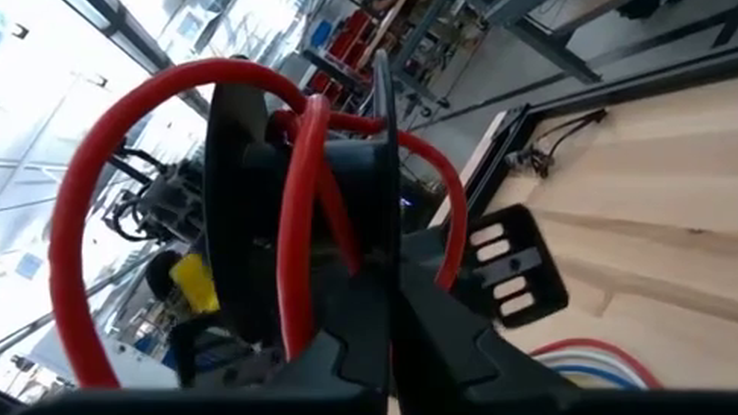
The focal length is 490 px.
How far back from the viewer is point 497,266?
244 mm

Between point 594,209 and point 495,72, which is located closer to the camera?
point 594,209

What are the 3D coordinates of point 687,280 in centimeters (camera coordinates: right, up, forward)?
(21.7, -5.0, 34.5)

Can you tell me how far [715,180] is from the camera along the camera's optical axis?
37.4 cm

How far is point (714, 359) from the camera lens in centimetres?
29.8

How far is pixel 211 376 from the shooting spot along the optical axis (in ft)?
0.66

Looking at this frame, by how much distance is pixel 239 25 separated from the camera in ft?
16.21

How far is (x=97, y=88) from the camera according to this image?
4085 mm

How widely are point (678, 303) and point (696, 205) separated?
3.21 inches

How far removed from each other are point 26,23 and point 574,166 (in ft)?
11.42

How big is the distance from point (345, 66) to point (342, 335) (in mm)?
5109

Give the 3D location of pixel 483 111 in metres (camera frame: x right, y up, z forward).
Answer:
(0.830, 0.699, 3.606)

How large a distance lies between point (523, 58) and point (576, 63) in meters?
1.56

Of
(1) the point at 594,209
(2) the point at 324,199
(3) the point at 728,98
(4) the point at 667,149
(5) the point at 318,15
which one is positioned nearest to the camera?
(2) the point at 324,199

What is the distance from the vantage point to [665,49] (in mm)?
2006

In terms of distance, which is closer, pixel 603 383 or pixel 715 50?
pixel 603 383

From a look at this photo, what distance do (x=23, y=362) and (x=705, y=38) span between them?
5490 mm

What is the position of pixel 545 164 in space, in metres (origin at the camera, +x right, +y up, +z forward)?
(0.214, 0.052, 0.605)

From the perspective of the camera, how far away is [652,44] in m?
2.12

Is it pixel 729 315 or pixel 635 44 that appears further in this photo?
pixel 635 44

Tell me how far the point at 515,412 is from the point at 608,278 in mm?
411

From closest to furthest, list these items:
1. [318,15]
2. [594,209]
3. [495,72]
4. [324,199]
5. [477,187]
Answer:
[324,199], [594,209], [477,187], [495,72], [318,15]

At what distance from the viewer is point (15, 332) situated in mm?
4363
